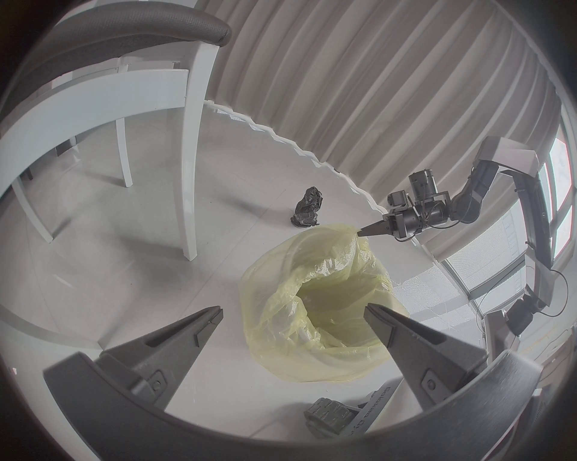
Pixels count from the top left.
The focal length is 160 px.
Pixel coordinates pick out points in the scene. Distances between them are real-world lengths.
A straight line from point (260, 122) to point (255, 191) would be eighty-eight centimetres long.
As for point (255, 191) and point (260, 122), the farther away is point (260, 122).
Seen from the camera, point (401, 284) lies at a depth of seventy-three centimetres.
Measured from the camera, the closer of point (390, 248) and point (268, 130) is point (390, 248).
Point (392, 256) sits eighty-six centimetres from the camera.
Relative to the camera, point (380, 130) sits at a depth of ninety-one centimetres.
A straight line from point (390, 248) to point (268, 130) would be one hundred thirty centimetres long.
